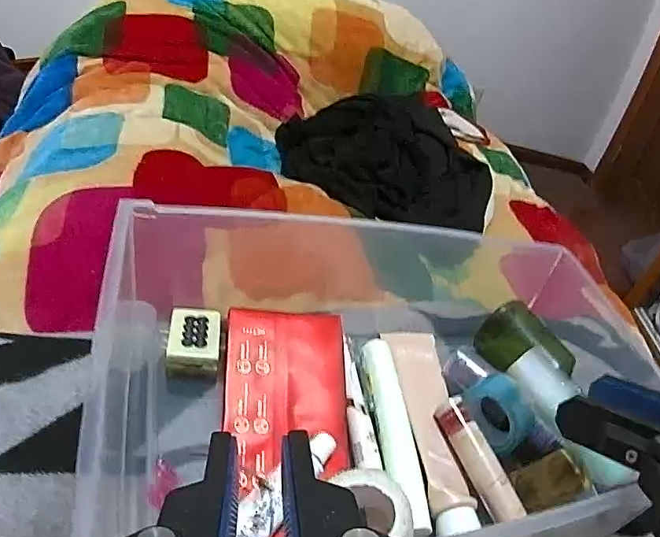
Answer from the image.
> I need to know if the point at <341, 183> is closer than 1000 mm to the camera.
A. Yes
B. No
A
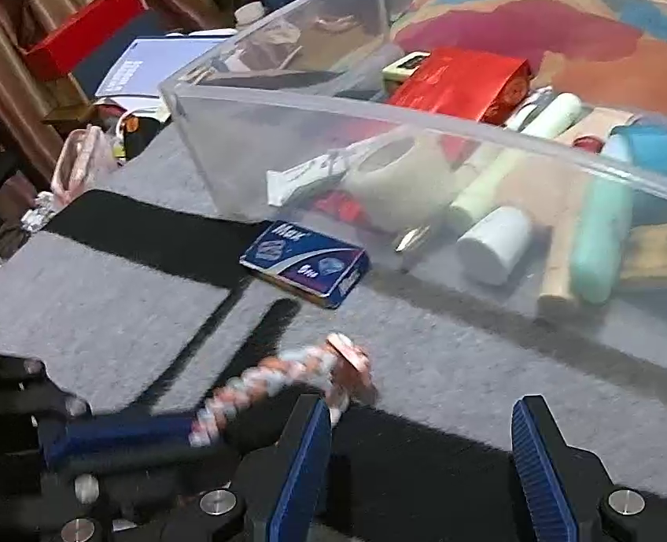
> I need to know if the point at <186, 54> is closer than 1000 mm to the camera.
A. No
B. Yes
B
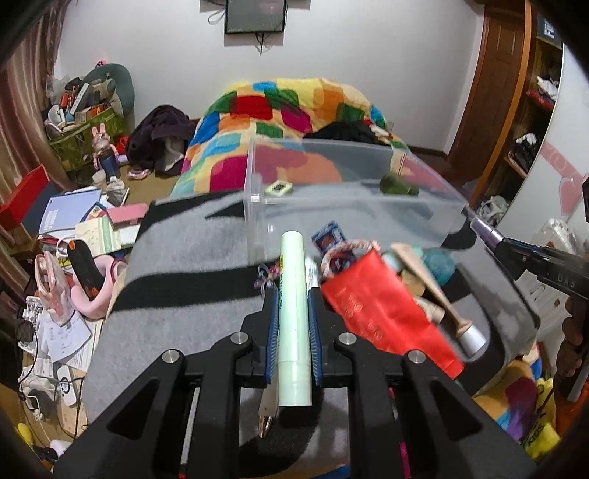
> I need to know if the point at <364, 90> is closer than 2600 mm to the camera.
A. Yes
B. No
A
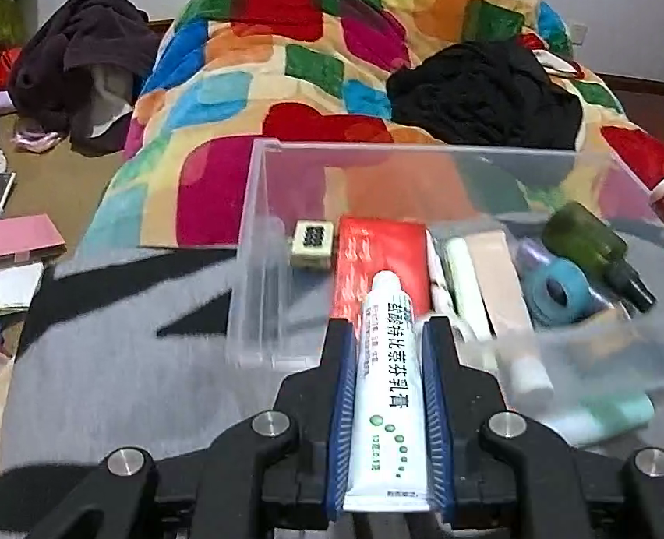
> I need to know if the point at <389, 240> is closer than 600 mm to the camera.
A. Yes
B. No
A
